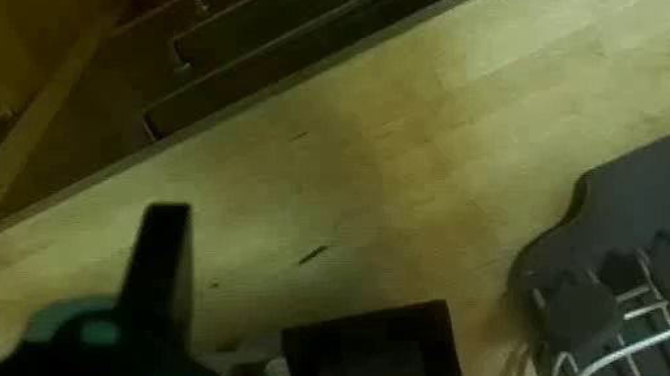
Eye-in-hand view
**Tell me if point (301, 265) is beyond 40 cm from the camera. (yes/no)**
Yes.

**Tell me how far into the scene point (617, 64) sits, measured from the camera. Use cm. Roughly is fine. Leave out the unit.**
56

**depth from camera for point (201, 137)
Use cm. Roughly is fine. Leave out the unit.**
57

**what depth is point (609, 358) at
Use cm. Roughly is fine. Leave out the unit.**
53

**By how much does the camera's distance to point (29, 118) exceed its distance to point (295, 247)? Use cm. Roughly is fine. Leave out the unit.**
36

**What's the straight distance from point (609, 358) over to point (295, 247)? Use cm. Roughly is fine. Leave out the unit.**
19

